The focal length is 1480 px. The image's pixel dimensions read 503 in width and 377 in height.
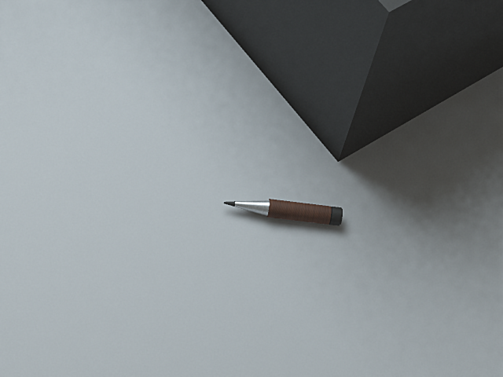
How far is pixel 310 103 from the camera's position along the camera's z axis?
1327 mm

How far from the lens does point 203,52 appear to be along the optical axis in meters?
1.380

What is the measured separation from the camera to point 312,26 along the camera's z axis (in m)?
1.259

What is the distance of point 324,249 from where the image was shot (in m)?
1.288

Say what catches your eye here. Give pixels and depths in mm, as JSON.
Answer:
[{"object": "marker", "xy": [292, 210], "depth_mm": 1286}]

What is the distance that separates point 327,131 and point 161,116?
15.0cm

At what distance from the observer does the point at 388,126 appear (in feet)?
4.420

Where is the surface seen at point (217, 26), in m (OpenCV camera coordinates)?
(-0.032, -0.153, 1.398)

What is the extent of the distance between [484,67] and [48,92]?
405 mm

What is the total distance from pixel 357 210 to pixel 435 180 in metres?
0.082

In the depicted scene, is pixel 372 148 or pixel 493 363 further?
pixel 372 148

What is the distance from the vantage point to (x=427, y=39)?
49.01 inches

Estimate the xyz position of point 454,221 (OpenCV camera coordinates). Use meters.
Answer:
(0.181, 0.029, 1.321)

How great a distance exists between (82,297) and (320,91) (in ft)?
0.903

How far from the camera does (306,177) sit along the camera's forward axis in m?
1.324

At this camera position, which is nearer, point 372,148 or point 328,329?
point 328,329

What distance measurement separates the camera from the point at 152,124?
52.42 inches

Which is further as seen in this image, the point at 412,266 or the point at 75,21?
the point at 75,21
